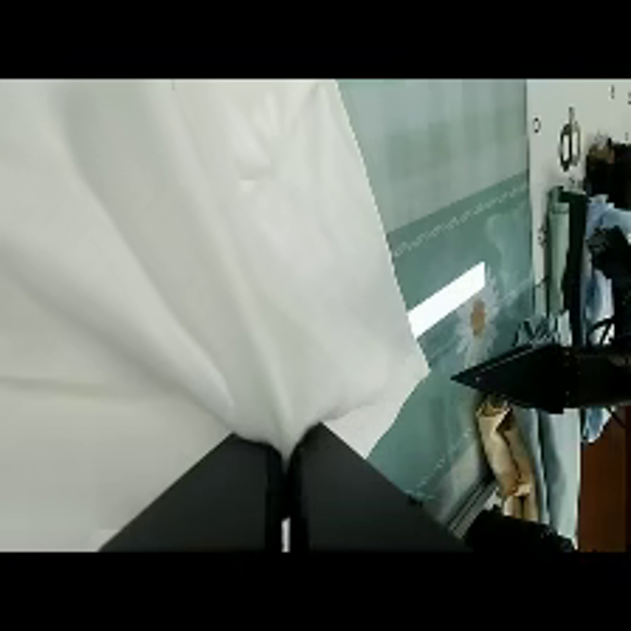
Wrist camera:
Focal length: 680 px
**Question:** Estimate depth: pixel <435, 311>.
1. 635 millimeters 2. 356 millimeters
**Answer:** 1. 635 millimeters

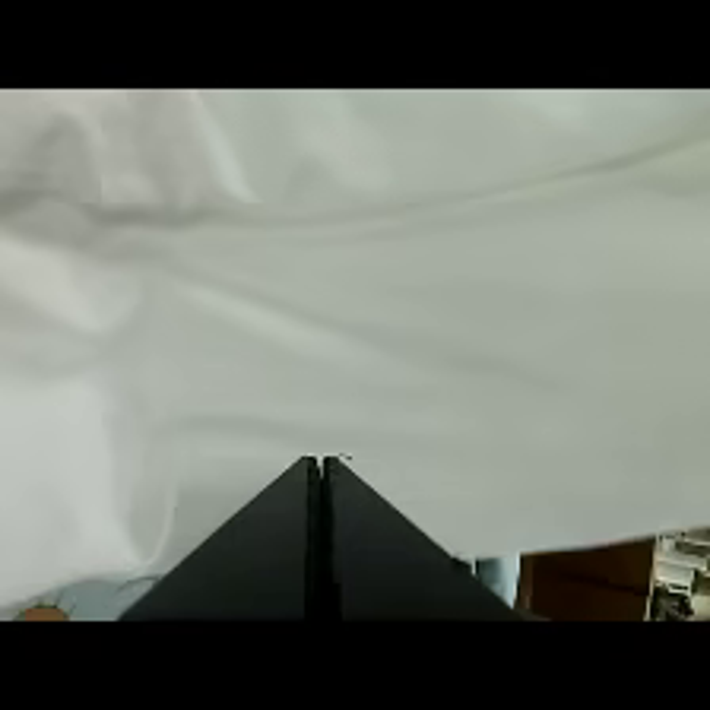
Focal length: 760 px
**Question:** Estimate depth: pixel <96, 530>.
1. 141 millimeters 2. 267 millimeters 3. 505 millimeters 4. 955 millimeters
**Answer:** 2. 267 millimeters

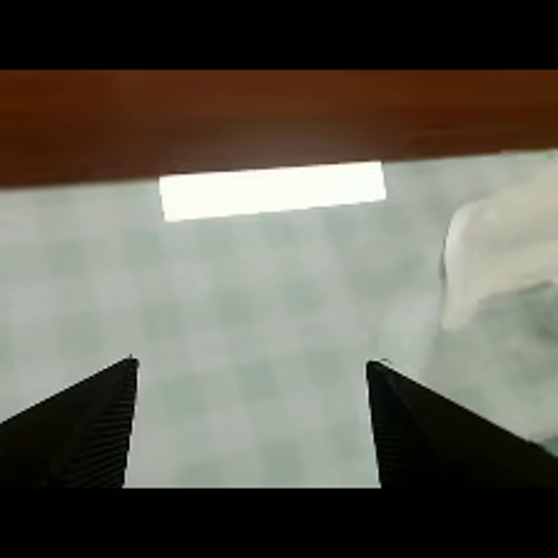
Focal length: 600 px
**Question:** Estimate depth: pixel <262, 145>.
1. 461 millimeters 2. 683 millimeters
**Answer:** 2. 683 millimeters

